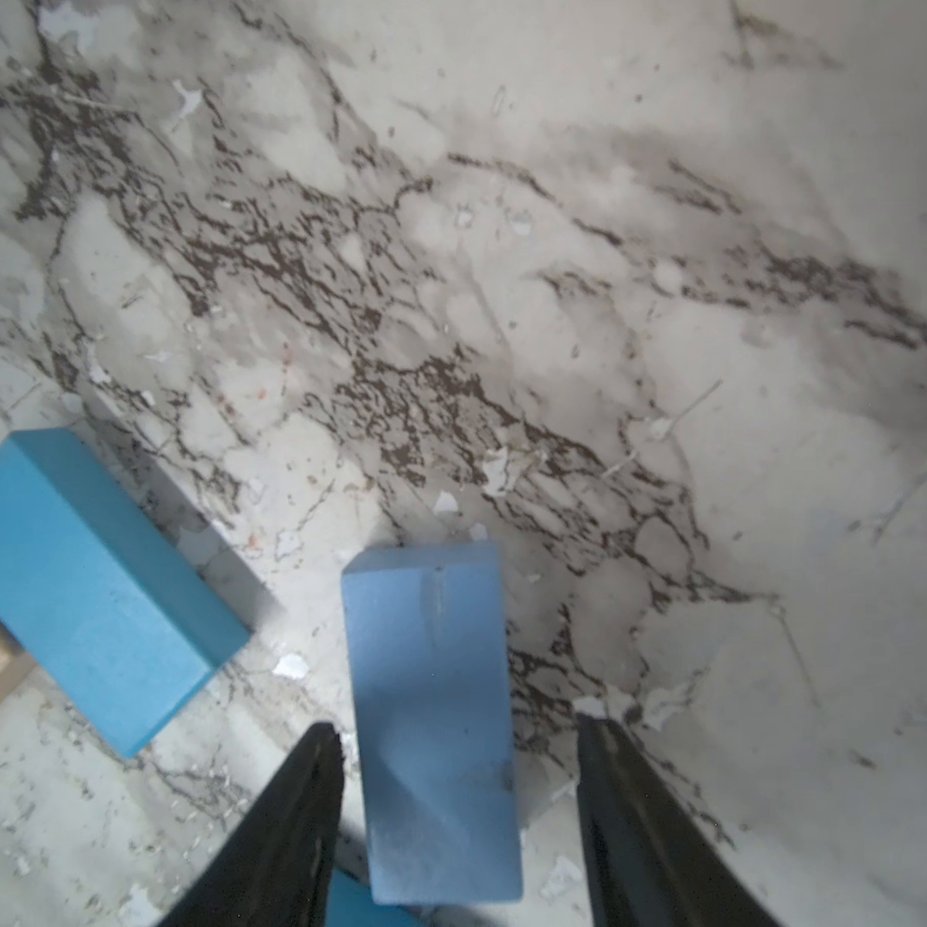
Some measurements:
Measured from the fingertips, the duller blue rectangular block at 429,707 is 10 mm away.
